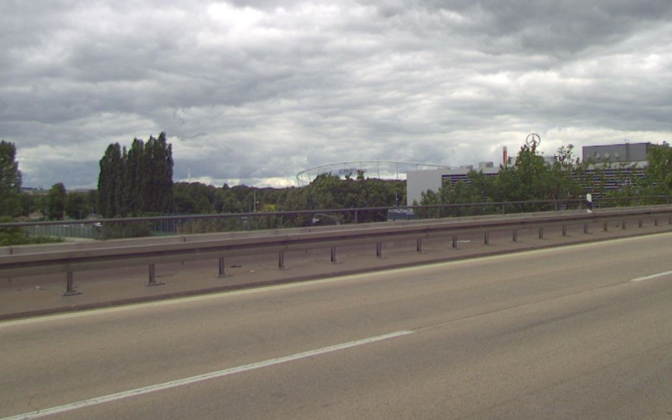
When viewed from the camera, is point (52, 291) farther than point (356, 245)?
No

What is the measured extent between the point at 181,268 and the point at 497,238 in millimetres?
9472

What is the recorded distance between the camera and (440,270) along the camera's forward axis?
12.0 m

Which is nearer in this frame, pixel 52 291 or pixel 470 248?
pixel 52 291

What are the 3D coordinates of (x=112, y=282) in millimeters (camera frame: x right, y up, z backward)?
(-3623, -1130, -10324)

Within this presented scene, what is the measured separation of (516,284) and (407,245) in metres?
5.61

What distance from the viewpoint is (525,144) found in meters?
38.3

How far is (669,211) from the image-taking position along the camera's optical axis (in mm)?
23399

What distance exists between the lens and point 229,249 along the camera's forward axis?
35.9ft

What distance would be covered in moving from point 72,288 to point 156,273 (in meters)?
1.69

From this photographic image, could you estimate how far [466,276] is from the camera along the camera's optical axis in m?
11.3

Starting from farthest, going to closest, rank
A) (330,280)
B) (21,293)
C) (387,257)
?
(387,257) → (330,280) → (21,293)

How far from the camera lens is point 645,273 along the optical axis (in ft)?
37.6

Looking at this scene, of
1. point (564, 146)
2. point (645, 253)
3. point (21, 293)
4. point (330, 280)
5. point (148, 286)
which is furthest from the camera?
point (564, 146)

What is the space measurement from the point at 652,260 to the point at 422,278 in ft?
17.6

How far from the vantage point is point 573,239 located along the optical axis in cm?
1779

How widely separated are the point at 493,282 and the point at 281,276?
349cm

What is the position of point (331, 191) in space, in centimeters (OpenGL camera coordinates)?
(-40, 155, -5511)

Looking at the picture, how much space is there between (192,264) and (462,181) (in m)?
29.0

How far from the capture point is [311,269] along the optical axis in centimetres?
1180

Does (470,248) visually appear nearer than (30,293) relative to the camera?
No

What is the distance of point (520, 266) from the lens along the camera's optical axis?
12.7 m

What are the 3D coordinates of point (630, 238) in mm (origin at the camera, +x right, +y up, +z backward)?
(8231, -756, -18474)
